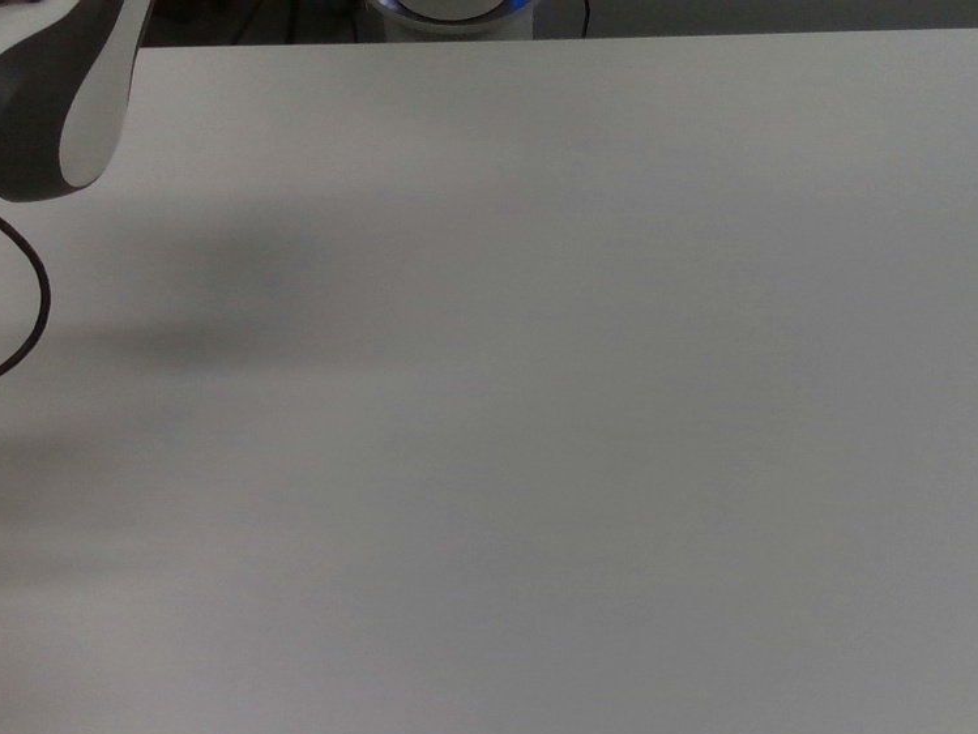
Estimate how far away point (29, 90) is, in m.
0.58
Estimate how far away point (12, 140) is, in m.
0.59
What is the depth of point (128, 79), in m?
0.64
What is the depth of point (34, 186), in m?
0.62
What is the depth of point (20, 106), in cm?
58.4
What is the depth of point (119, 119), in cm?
63.4
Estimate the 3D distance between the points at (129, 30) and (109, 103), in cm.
4.4
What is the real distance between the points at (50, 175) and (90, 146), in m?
0.03
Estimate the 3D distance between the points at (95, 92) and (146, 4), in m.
0.07
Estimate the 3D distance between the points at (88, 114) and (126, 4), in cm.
6.4
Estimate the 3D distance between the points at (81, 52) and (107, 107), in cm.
3.0
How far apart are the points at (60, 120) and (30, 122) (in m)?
0.01
